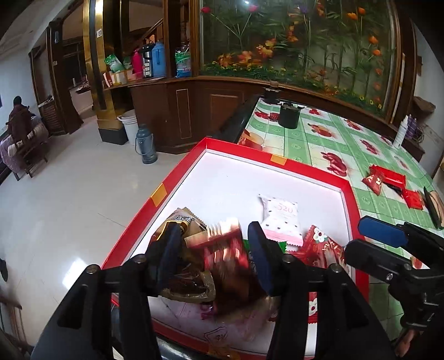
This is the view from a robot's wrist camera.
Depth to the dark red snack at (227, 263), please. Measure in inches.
4.4 in

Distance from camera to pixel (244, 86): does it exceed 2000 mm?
no

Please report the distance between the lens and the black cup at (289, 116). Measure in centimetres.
40.2 cm

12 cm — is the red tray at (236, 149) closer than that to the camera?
no

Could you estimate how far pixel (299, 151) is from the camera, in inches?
13.1 in

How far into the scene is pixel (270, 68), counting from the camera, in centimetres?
108.5 cm

